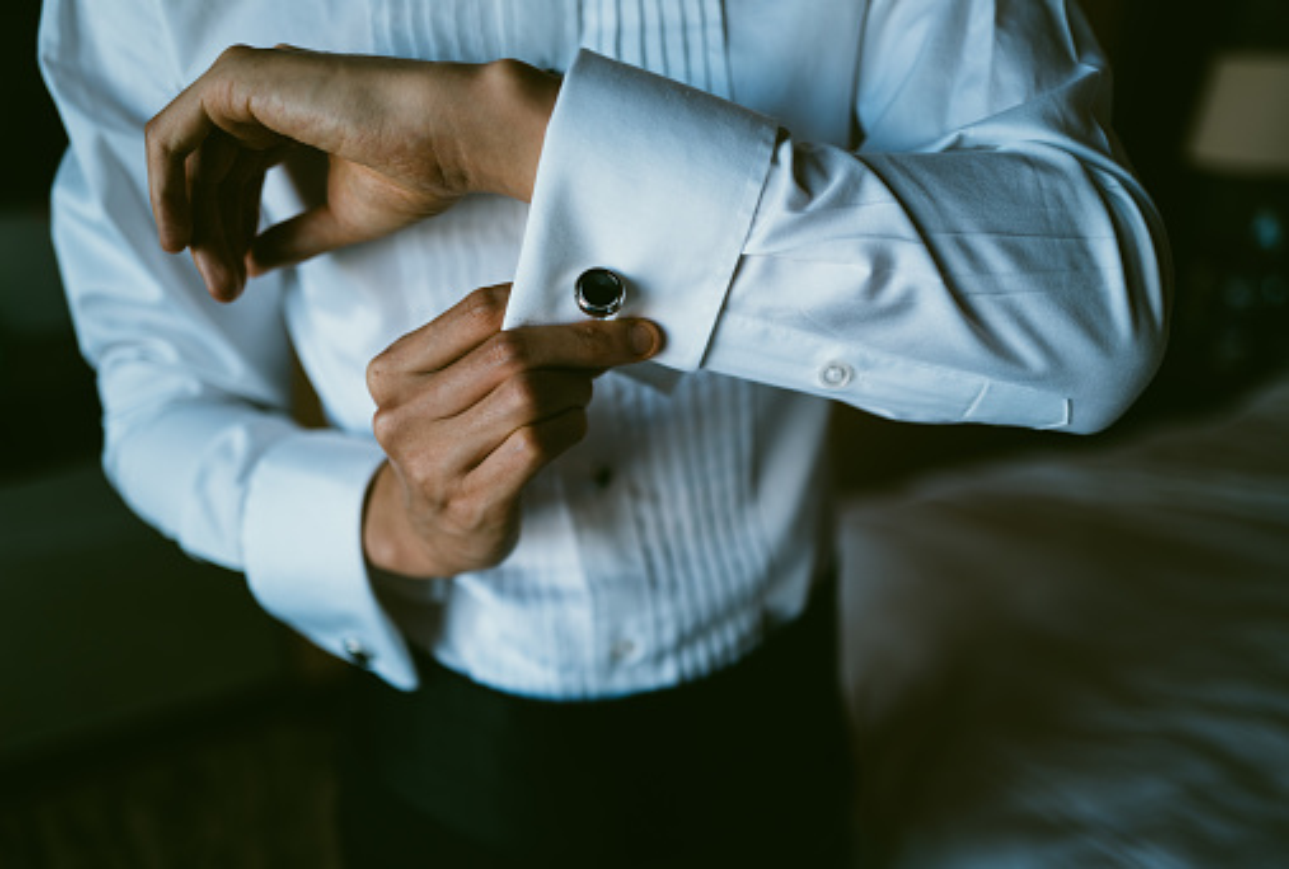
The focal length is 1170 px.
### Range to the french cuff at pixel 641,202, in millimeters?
Approximately 490 mm.

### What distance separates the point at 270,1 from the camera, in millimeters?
Approximately 611 mm.

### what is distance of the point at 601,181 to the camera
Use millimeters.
Approximately 487 mm.

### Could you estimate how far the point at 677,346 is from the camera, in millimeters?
Approximately 514 mm.

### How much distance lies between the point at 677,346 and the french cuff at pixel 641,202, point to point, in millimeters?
Approximately 65 mm.

